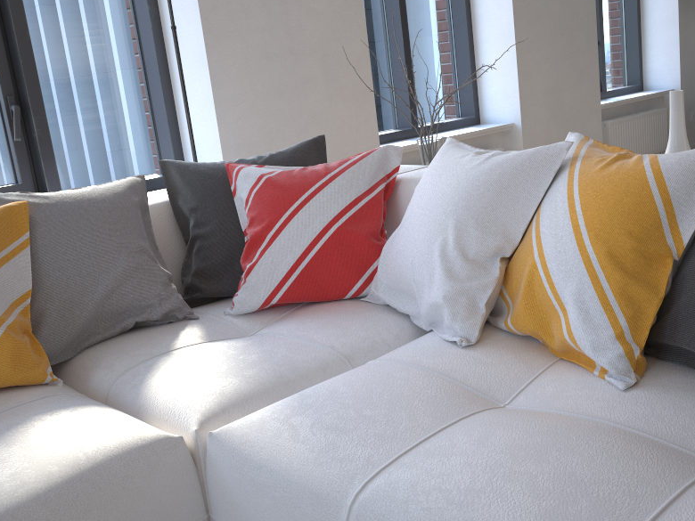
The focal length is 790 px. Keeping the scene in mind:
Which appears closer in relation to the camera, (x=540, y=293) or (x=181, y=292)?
(x=540, y=293)

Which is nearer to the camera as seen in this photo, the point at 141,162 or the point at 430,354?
the point at 430,354

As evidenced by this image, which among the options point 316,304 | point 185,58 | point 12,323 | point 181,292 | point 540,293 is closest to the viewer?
point 540,293

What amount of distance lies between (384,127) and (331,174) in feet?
9.18

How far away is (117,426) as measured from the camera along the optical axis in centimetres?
155

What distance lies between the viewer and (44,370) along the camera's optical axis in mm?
1835

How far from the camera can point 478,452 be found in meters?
1.25

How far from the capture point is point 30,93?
3395 millimetres

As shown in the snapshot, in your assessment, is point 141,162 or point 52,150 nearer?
point 52,150

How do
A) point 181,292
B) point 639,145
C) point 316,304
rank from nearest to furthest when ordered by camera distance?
point 316,304 < point 181,292 < point 639,145

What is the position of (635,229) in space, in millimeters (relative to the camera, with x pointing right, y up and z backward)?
(541, 58, -1458)

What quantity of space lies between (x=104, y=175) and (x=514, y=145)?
270 cm

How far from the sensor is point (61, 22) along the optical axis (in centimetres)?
358

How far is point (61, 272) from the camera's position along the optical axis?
202 cm

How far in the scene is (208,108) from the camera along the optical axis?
363cm

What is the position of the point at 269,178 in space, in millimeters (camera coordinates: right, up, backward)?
(-220, 233, -2252)

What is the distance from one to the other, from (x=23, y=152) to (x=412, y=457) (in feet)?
9.09

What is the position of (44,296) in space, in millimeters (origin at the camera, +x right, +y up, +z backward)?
(-746, -88, -1990)

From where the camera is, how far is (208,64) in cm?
355

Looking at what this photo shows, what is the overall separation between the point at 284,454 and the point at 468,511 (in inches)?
15.3

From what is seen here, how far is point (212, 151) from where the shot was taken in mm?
3701

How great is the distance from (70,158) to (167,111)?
0.50 metres

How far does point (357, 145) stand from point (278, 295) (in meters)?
2.18
